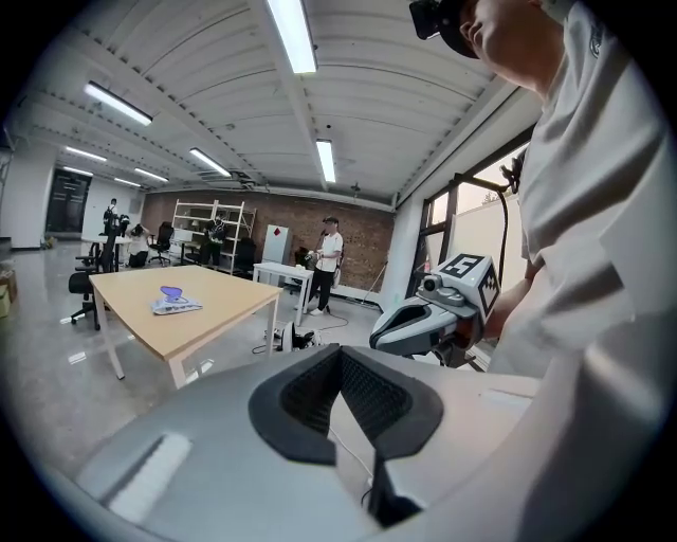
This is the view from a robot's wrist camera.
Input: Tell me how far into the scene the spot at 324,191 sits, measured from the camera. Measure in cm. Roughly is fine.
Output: 419 centimetres
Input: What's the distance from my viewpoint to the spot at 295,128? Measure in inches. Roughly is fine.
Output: 79 inches
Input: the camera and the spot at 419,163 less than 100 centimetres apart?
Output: no
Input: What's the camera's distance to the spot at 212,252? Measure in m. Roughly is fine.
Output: 3.43 metres
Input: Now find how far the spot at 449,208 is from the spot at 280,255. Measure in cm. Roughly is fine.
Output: 363 centimetres
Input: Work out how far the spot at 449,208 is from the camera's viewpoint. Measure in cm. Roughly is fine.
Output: 207 centimetres
